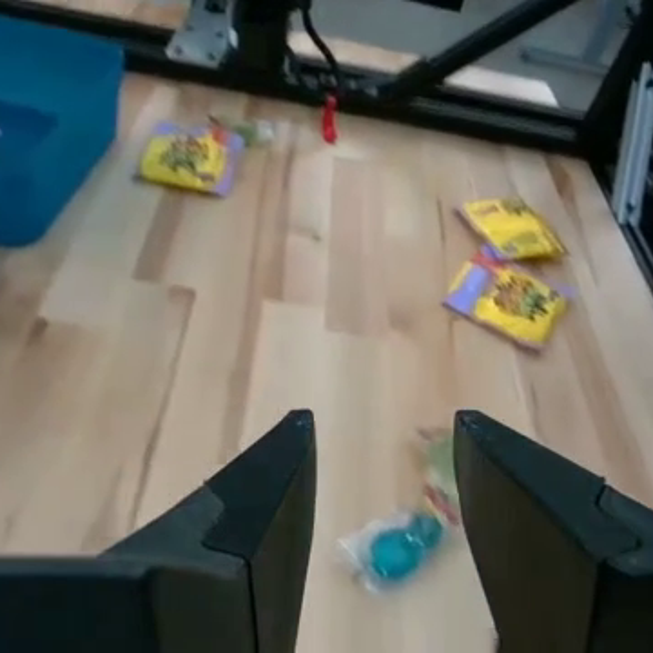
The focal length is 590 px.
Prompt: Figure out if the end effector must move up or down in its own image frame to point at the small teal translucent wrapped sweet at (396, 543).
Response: Move down in the image.

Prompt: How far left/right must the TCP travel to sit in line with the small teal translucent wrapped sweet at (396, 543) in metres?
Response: Close to 0.020 m right.

